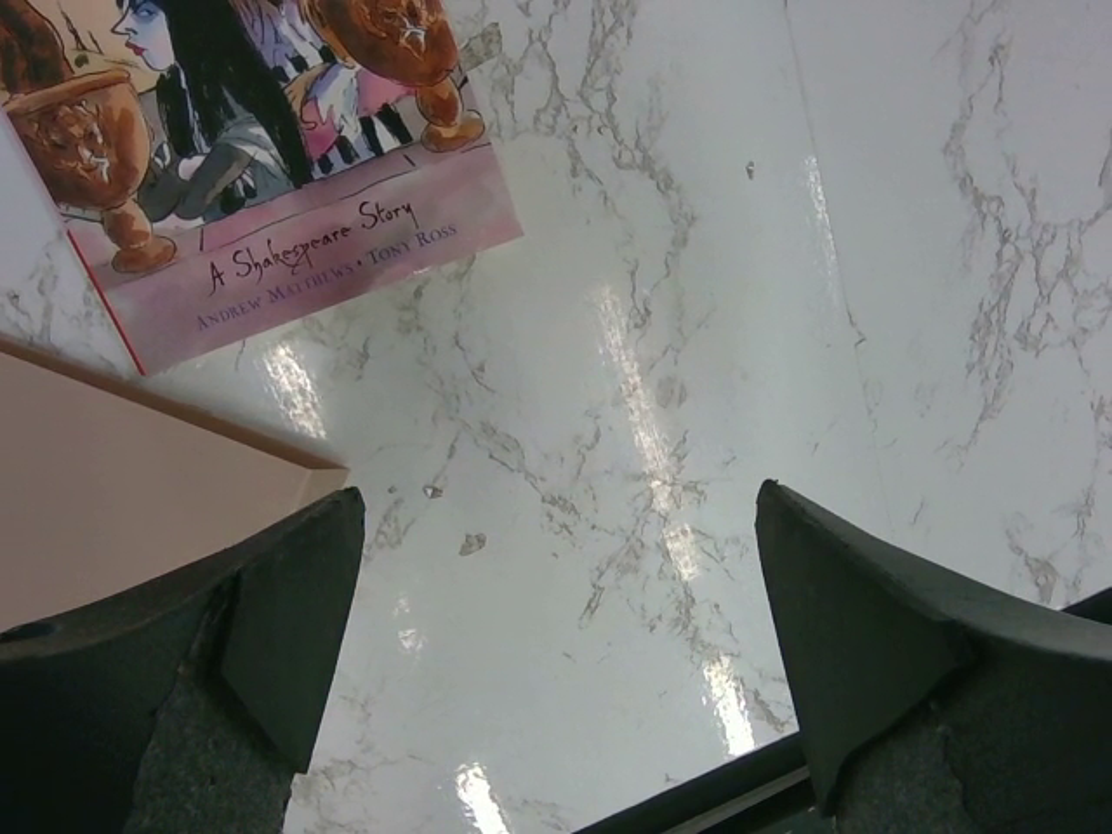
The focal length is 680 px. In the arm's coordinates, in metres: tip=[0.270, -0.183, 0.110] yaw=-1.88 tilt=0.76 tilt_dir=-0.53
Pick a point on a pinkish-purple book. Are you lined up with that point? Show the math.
Pinkish-purple book: at (252, 164)
Spot straight below the gripper: (505, 432)
Offset right in the image ≈ -0.076 m
Offset up in the image ≈ 0.087 m
Image right, in the arm's axes = (cos(yaw), sin(yaw)) = (cos(-1.88), sin(-1.88)) = (-0.304, -0.953)
Image up, in the arm's axes = (-sin(yaw), cos(yaw)) = (0.953, -0.304)
Move = offset right × image right + offset up × image up = -0.076 × (-0.304, -0.953) + 0.087 × (0.953, -0.304) = (0.106, 0.046) m
Target = tip + move = (0.270, -0.183) + (0.106, 0.046) = (0.376, -0.137) m
Length of the move = √(0.106² + 0.046²) = 0.116 m
Lined up (within 0.02 m)? 0.116 ≥ 0.02, so no
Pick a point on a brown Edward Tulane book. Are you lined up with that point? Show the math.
Brown Edward Tulane book: at (125, 485)
Spot straight below the gripper: (505, 432)
Offset right in the image ≈ -0.119 m
Offset up in the image ≈ -0.009 m
Image right, in the arm's axes = (cos(yaw), sin(yaw)) = (cos(-1.88), sin(-1.88)) = (-0.304, -0.953)
Image up, in the arm's axes = (-sin(yaw), cos(yaw)) = (0.953, -0.304)
Move = offset right × image right + offset up × image up = -0.119 × (-0.304, -0.953) + (-0.009) × (0.953, -0.304) = (0.028, 0.116) m
Target = tip + move = (0.270, -0.183) + (0.028, 0.116) = (0.298, -0.067) m
Length of the move = √(0.028² + 0.116²) = 0.119 m
Lined up (within 0.02 m)? 0.119 ≥ 0.02, so no
